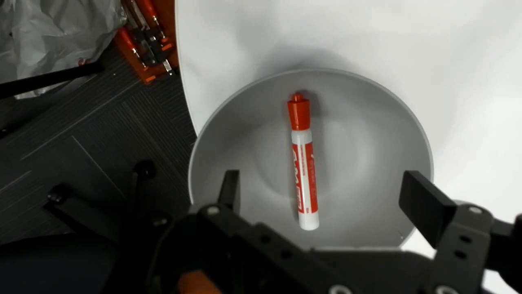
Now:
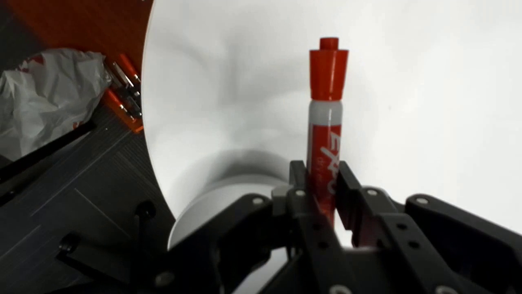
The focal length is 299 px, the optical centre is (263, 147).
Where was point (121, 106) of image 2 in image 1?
[134, 50]
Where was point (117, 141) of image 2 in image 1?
[124, 89]
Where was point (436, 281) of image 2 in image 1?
on the gripper
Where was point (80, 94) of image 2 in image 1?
[91, 25]
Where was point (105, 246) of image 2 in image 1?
[97, 203]
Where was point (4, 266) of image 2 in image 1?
out of view
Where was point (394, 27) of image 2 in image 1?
out of view
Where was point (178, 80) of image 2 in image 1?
out of view
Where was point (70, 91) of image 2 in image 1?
[80, 18]
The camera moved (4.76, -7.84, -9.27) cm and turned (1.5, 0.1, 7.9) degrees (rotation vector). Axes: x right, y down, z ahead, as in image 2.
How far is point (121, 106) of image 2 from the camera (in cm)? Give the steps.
Match in image 1: (134, 50)
Lens distortion: small
Without the rotation = (134, 50) rotated by (-1.5, -0.1, -7.9) degrees = (123, 77)
Disparity in y = 77 - 106 = -29 px
Pixels from centre = 77 - 147 = -70 px
Depth = (focal length * move down - pixels from centre * move ahead) / disparity = (299 * (-7.84) - (-70) * (-9.27)) / (-29) = (-2344.16 - 648.9) / (-29) = -2993.06 / (-29) = 103.2 cm
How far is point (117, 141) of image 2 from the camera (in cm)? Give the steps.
Match in image 1: (124, 89)
Lens distortion: small
Without the rotation = (124, 89) rotated by (-1.5, -0.1, -7.9) degrees = (118, 117)
Disparity in y = 117 - 141 = -24 px
Pixels from centre = 117 - 147 = -30 px
Depth = (focal length * move down - pixels from centre * move ahead) / disparity = (299 * (-7.84) - (-30) * (-9.27)) / (-24) = (-2344.16 - 278.1) / (-24) = -2622.26 / (-24) = 109.3 cm
